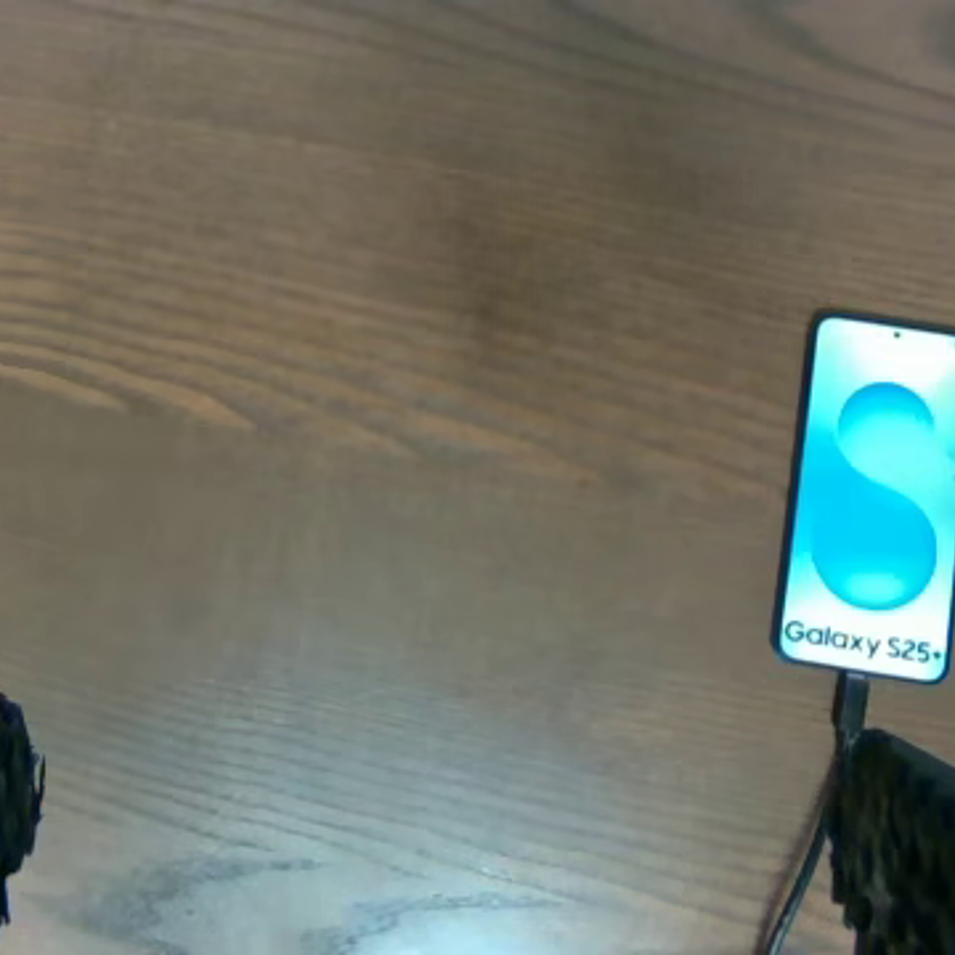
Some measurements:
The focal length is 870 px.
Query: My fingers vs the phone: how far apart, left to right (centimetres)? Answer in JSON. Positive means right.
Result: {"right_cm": 19.1}
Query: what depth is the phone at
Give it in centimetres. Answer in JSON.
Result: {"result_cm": 37.5}
